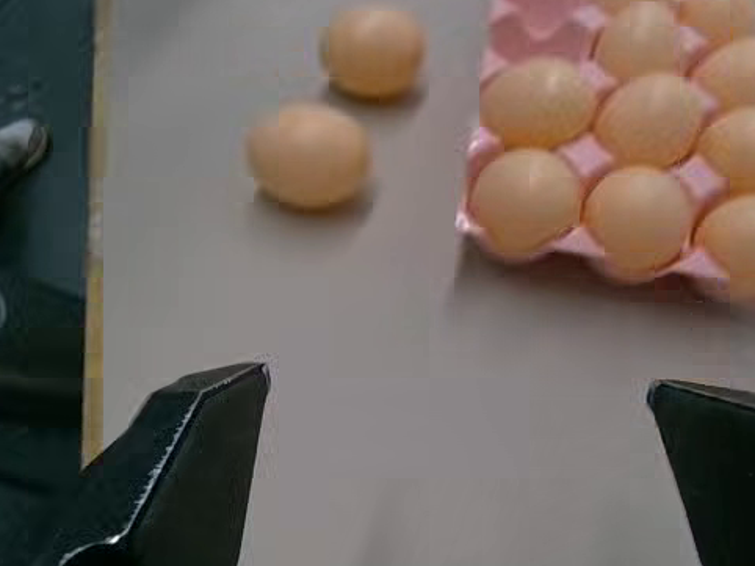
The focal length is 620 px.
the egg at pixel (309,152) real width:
1.8 inches
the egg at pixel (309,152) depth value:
9.1 inches
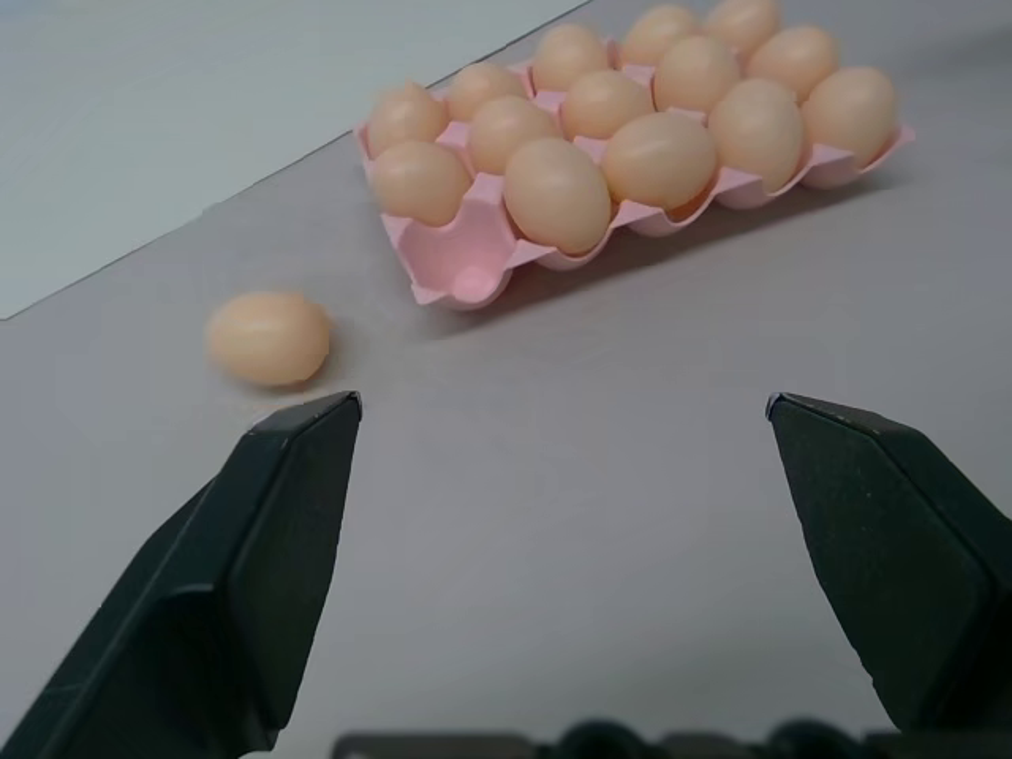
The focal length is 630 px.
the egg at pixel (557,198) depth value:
9.3 inches
